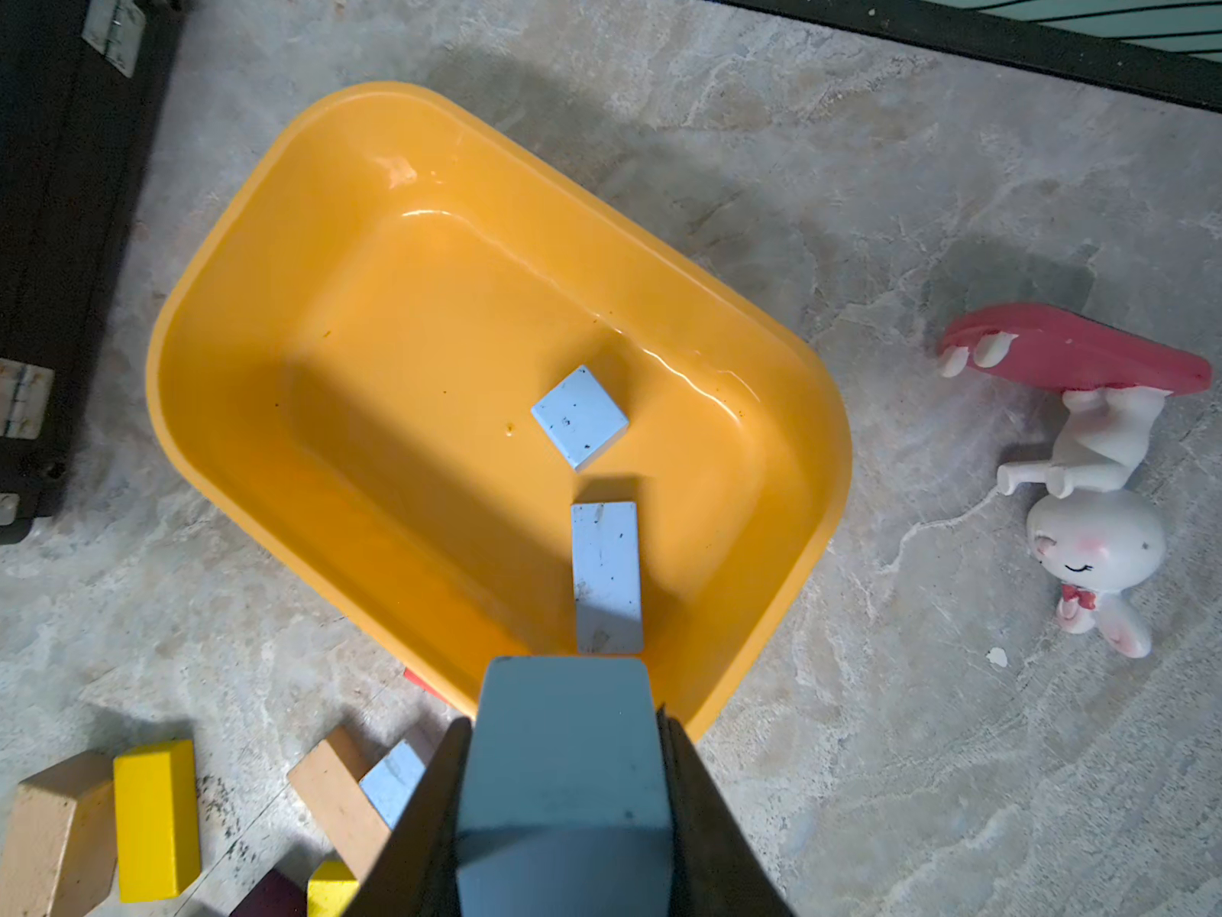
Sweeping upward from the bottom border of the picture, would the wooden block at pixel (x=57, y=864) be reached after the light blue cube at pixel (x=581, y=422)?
no

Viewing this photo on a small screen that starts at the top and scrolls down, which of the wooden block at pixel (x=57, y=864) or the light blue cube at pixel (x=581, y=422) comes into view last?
the wooden block

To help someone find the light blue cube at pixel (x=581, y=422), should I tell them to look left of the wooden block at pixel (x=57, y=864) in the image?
no

